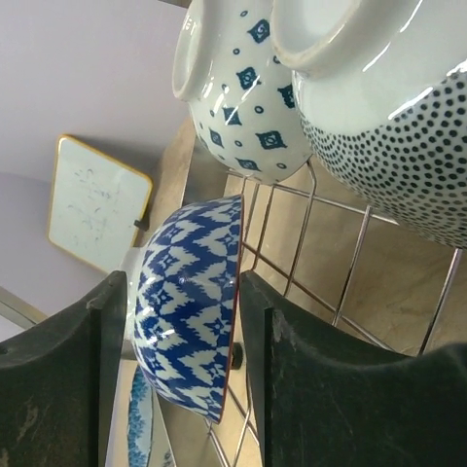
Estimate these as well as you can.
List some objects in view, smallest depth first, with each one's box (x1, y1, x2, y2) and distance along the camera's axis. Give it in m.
- white patterned bowl: [172, 0, 311, 184]; 0.164 m
- blue and white plate: [127, 367, 175, 467]; 0.421 m
- whiteboard: [48, 135, 153, 272]; 0.796 m

